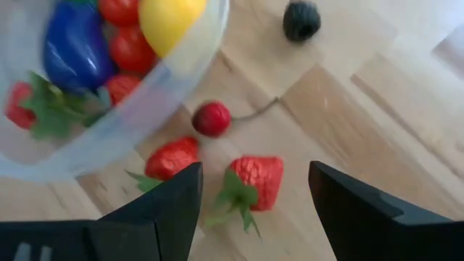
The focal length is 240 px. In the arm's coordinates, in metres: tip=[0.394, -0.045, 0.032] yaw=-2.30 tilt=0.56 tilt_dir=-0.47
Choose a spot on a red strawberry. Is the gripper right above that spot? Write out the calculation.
Red strawberry: at (19, 115)
Spot straight below the gripper: (260, 172)
Error right in the picture: about -0.133 m
Error up in the picture: about 0.030 m
Picture right, in the arm's axes = (cos(yaw), sin(yaw)) = (cos(-2.30), sin(-2.30)) = (-0.666, -0.746)
Picture up, in the arm's axes = (-sin(yaw), cos(yaw)) = (0.746, -0.666)
Move = error right * picture right + error up * picture up = -0.133 * (-0.666, -0.746) + 0.030 * (0.746, -0.666) = (0.111, 0.079) m
New position = tip + move = (0.394, -0.045) + (0.111, 0.079) = (0.505, 0.034) m
Length of the move = sqrt(0.111^2 + 0.079^2) = 0.136 m
Lined up (within 0.02 m)? 0.136 >= 0.02, so no
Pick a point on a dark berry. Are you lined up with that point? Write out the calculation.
Dark berry: at (301, 17)
Spot straight below the gripper: (260, 172)
Error right in the picture: about 0.025 m
Error up in the picture: about 0.091 m
Picture right, in the arm's axes = (cos(yaw), sin(yaw)) = (cos(-2.30), sin(-2.30)) = (-0.666, -0.746)
Picture up, in the arm's axes = (-sin(yaw), cos(yaw)) = (0.746, -0.666)
Move = error right * picture right + error up * picture up = 0.025 * (-0.666, -0.746) + 0.091 * (0.746, -0.666) = (0.051, -0.079) m
New position = tip + move = (0.394, -0.045) + (0.051, -0.079) = (0.445, -0.124) m
Length of the move = sqrt(0.051^2 + (-0.079)^2) = 0.094 m
Lined up (within 0.02 m)? 0.094 >= 0.02, so no
